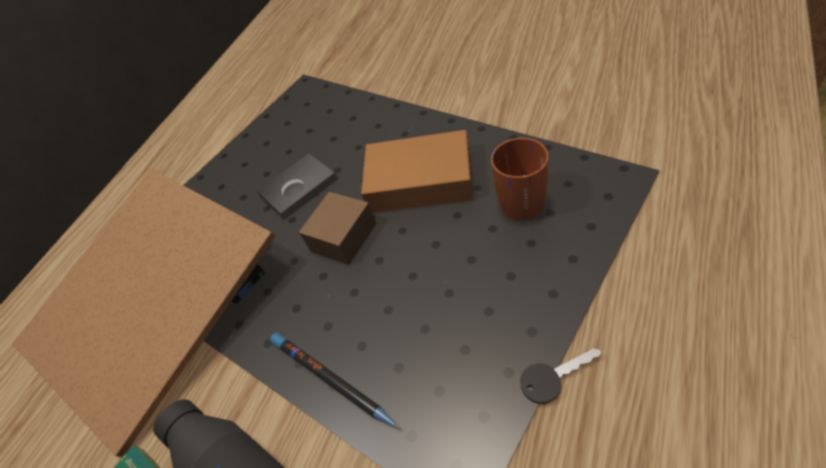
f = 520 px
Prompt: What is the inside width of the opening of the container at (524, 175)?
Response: about 1.6 in

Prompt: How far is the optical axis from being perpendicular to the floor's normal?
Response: about 50 deg

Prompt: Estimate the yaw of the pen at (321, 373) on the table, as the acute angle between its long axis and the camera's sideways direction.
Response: about 37 deg

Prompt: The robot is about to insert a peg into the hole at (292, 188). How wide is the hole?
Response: about 0.9 in

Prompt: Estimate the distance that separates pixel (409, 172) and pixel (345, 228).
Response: about 3.0 in

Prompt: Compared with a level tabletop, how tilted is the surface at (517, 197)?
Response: about 88 deg

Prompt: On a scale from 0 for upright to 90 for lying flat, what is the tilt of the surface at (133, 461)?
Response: about 90 deg

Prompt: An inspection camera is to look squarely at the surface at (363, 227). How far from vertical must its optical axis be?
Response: about 90 deg

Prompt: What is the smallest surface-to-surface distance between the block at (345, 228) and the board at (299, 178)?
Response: about 1.4 in

